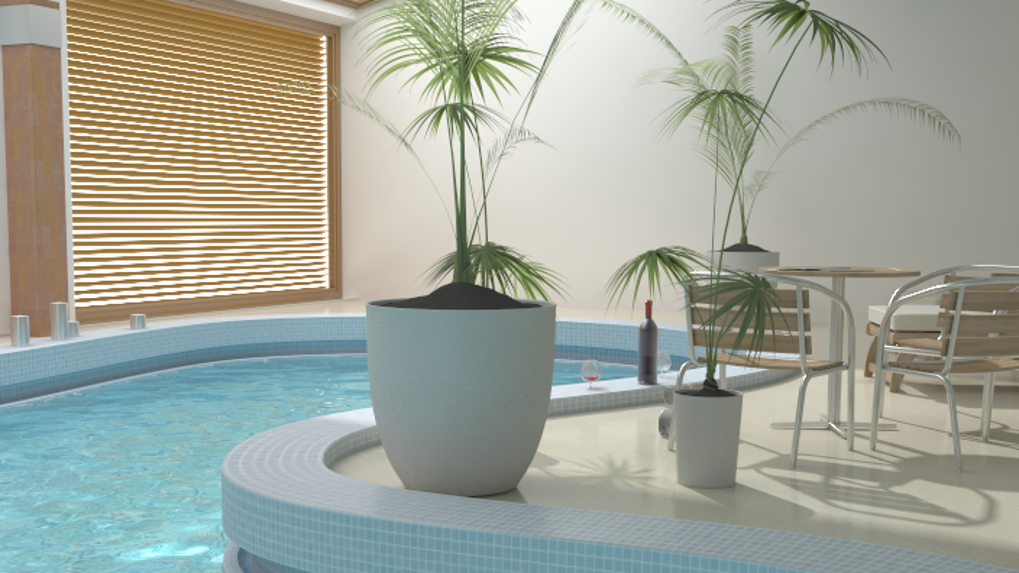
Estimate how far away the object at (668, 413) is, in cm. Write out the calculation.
Endpoints: (700, 384), (664, 439)
Real span: about 28.8 cm
Apparent span = sqrt((700 - 664)^2 + (439 - 384)^2) = 66 px
Focal length: about 1280 px
Depth = focal length * real span / apparent span = 1280 * 28.8 / 66 = 558.5 cm
